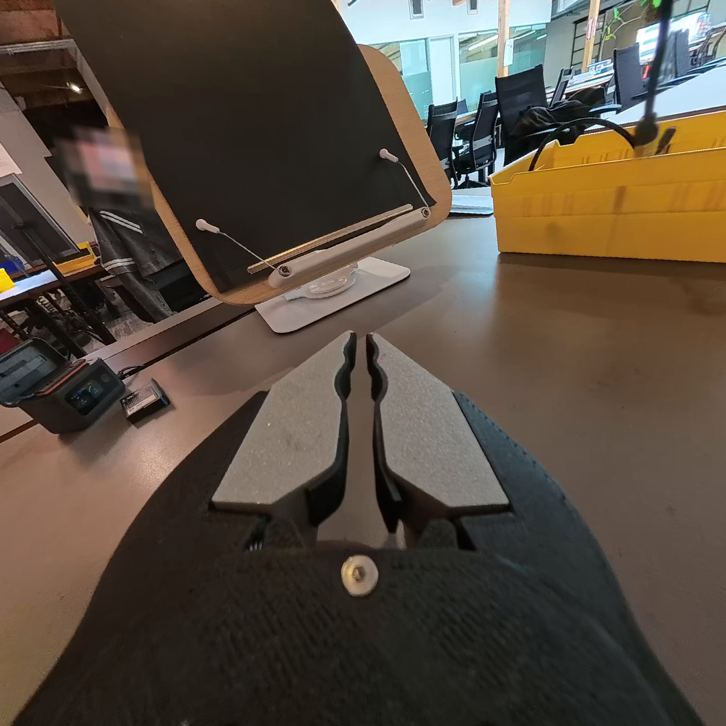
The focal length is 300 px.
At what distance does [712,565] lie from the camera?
0.431 ft

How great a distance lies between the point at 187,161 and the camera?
0.30 meters

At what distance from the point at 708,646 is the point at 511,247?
422mm

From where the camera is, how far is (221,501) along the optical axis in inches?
2.56

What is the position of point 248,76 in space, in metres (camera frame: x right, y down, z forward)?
(-0.123, -0.310, 0.330)

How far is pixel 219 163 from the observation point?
0.31 metres

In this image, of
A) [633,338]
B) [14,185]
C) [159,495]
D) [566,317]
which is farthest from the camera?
[14,185]

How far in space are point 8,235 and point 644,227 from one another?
2022mm

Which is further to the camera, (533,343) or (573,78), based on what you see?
(573,78)

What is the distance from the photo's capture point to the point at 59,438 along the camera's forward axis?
0.33 metres

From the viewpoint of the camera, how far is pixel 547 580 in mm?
53

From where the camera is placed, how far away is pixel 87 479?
27.0 cm

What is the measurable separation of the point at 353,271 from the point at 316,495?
0.48 meters

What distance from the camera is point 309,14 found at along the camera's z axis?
1.193 ft

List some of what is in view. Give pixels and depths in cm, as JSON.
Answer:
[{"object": "brown table", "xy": [570, 393], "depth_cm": 22.1}, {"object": "black board", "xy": [255, 157], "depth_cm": 32.2}, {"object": "black battery", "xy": [145, 399], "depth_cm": 33.4}, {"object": "yellow bin", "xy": [608, 212], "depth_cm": 32.9}, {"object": "small grey case", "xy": [62, 385], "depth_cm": 31.7}]

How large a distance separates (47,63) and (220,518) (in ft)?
27.00

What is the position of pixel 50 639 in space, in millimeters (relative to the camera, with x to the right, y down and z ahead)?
(-175, 155, 171)

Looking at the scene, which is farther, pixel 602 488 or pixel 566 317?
pixel 566 317
